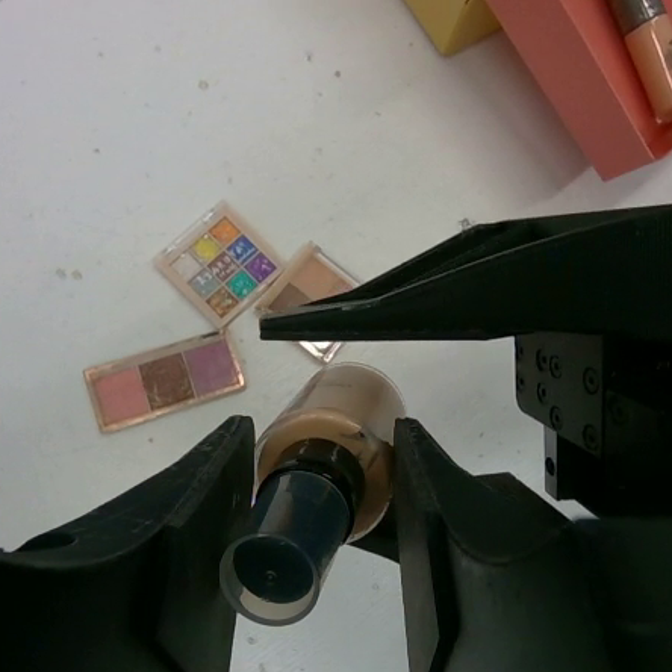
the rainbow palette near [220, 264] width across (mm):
73
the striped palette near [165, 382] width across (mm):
45
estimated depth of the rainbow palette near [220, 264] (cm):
43
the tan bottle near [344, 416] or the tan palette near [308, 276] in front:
tan bottle
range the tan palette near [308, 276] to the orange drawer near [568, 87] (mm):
227
